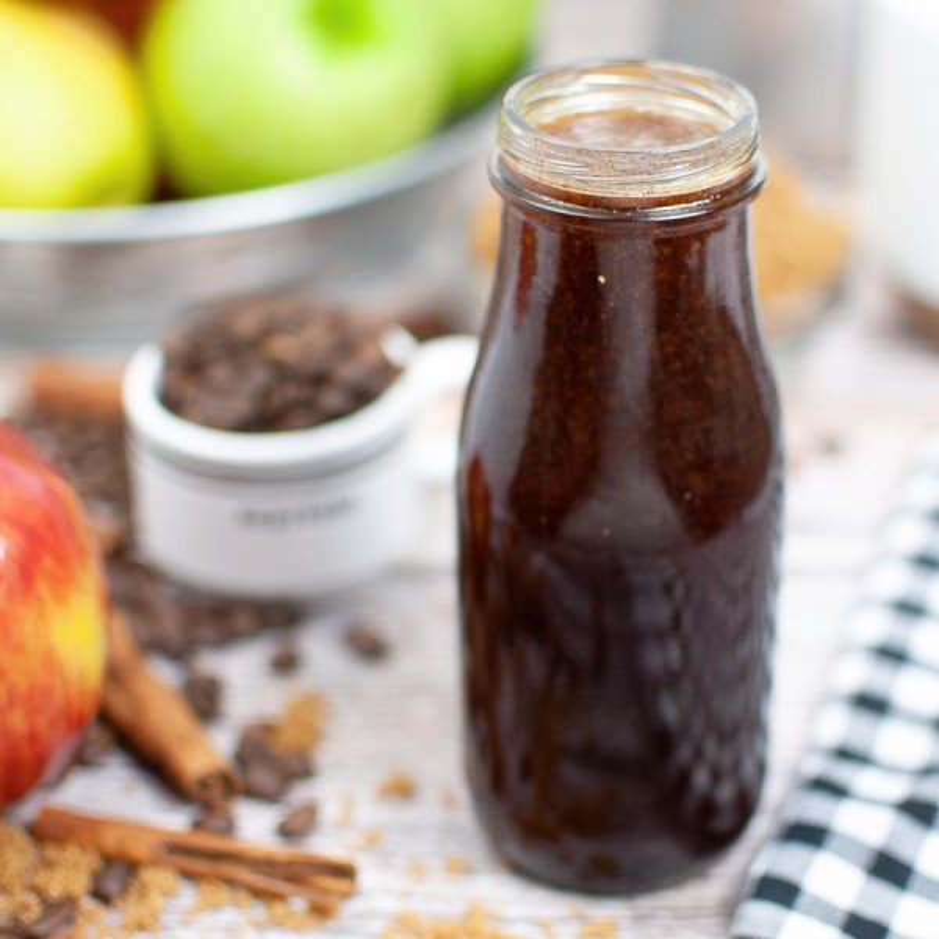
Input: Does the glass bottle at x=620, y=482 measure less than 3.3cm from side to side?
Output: No.
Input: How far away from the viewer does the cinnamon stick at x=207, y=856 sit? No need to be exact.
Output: About 49cm.
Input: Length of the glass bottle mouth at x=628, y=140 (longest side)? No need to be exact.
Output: About 5cm.
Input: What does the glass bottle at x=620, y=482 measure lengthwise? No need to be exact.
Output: About 15cm.
